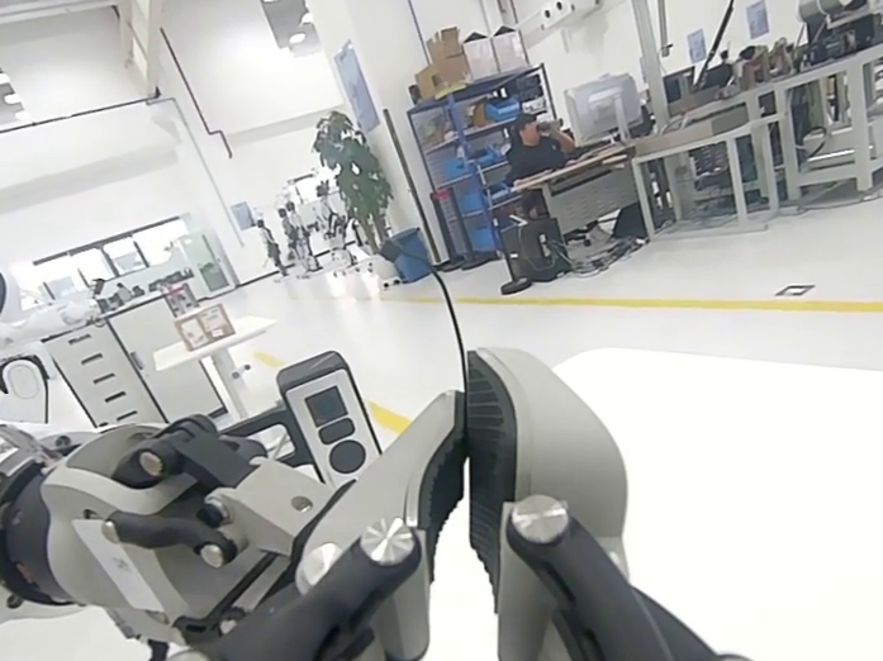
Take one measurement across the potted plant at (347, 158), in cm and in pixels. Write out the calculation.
Actual size ≈ 126.2 cm
Edges: (325, 116), (388, 237)
Size in the image = √((388 − 325)² + (237 − 116)²) = 136 px
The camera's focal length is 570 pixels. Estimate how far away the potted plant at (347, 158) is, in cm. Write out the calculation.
Distance from the camera = focal length × actual size / size in the image = 570 × 126.2 / 136 = 528.9 cm
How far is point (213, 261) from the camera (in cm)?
652.7
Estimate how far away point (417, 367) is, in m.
3.29
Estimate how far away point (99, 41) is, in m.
6.20
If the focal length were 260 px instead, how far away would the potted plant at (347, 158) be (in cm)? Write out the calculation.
Distance from the camera = focal length × actual size / size in the image = 260 × 126.2 / 136 = 241.3 cm
